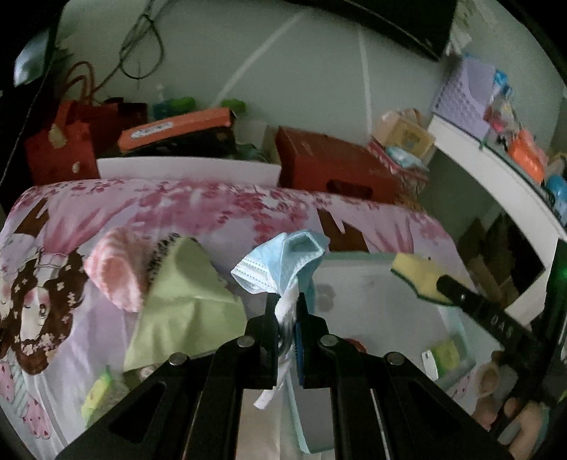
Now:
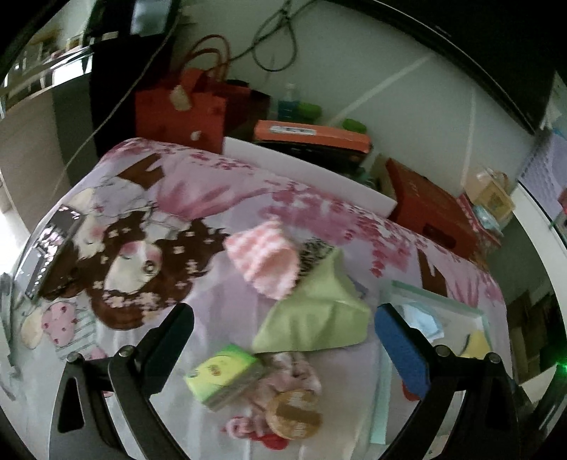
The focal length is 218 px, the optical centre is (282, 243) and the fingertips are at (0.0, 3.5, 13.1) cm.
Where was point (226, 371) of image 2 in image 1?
[95, 394]
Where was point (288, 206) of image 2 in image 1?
[154, 208]
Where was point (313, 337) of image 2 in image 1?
[177, 343]
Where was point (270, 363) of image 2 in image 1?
[138, 380]
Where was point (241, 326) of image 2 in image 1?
[114, 346]
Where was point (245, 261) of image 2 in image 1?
[98, 280]
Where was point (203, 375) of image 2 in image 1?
[87, 401]
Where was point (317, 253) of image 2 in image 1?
[166, 250]
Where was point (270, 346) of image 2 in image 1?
[135, 362]
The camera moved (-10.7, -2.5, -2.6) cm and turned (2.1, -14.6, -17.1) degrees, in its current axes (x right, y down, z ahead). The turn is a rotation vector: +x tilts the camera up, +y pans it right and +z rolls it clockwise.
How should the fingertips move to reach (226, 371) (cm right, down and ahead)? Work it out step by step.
Same point in image 1: (95, 394)
Lens distortion: too large to triangulate
Depth by eye ≈ 15.4 cm
Right of the camera ≈ -4.6 cm
Down from the camera ≈ 10.6 cm
From the fingertips = (right, down, depth) - fingertips = (-4.6, 10.6, 15.4) - (0.0, 3.5, 13.1) = (-4.6, 7.1, 2.3) cm
If I closed now, would that point be between the fingertips? no
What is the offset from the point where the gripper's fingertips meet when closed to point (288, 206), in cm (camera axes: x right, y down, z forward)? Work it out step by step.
Same point in image 1: (154, 208)
Lens distortion: too large to triangulate
Depth by eye ≈ 36.7 cm
Right of the camera ≈ 1.0 cm
Down from the camera ≈ -6.4 cm
From the fingertips = (right, down, depth) - fingertips = (1.0, -6.4, 36.7) - (0.0, 3.5, 13.1) = (1.0, -9.9, 23.6) cm
If I closed now, would that point be between the fingertips? no
